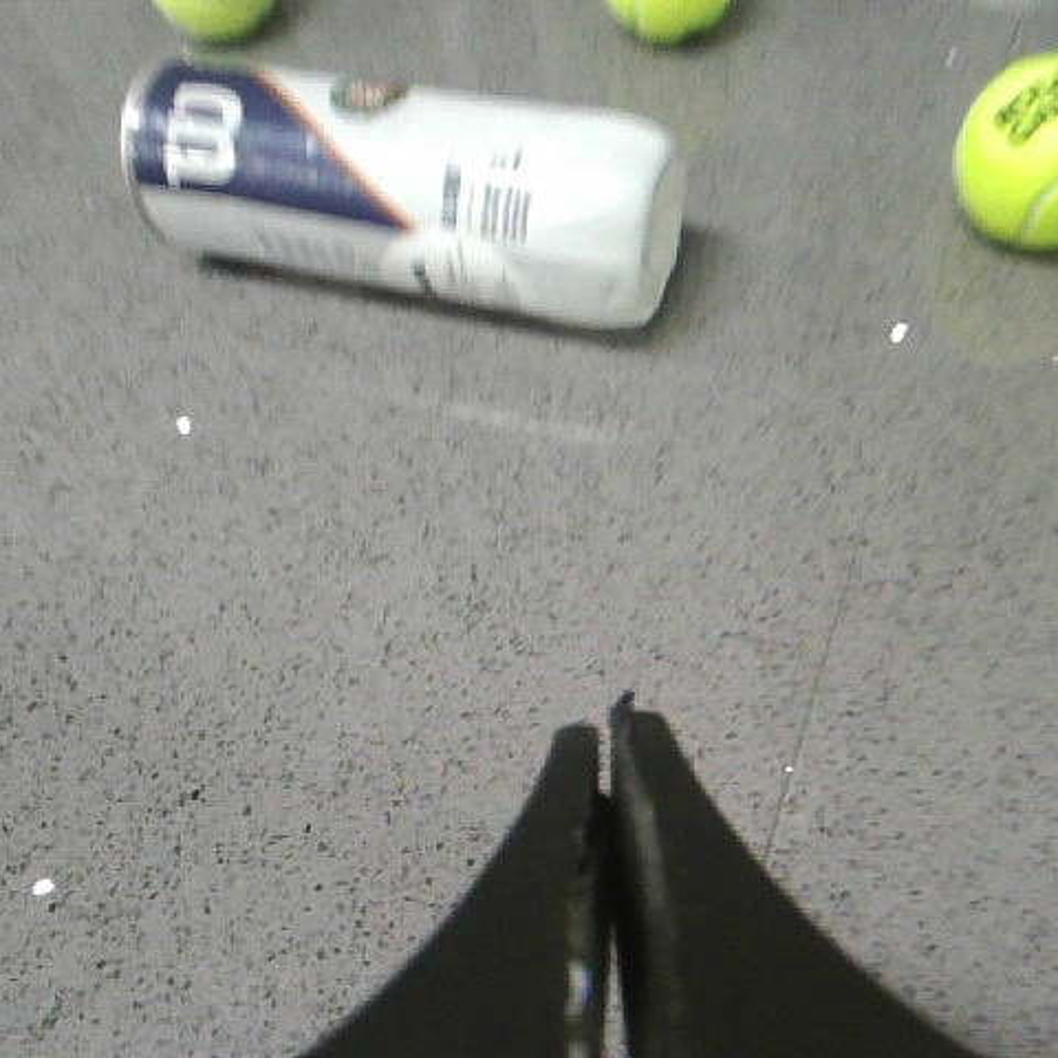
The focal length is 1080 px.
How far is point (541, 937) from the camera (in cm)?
7.5
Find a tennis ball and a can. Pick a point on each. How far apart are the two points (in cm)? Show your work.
Tennis ball: at (1052, 142), depth ≈ 37.3 cm
Can: at (534, 208), depth ≈ 35.3 cm
Difference in the image plane ≈ 17.8 cm
Depth difference = 37.3 − 35.3 = 2.0 cm
Distance = √(difference in the image plane² + depth difference²) = √(17.8² + 2.0²) = 17.9 cm
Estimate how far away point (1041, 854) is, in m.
0.280
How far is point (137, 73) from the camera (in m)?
0.562
